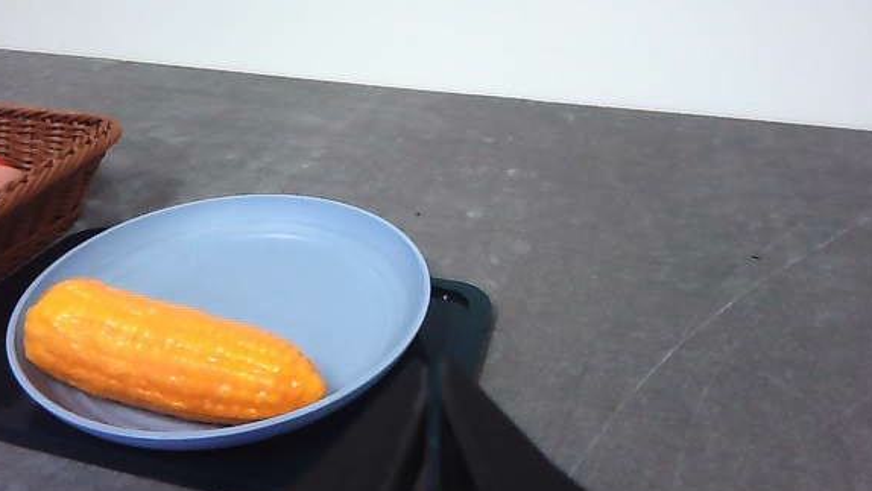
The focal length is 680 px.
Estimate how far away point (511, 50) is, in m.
0.727
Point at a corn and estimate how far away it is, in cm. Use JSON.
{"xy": [129, 347], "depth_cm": 28.4}
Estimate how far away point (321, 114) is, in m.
0.676
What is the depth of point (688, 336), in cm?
37.1
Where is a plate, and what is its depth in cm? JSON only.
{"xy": [312, 269], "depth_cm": 39.9}
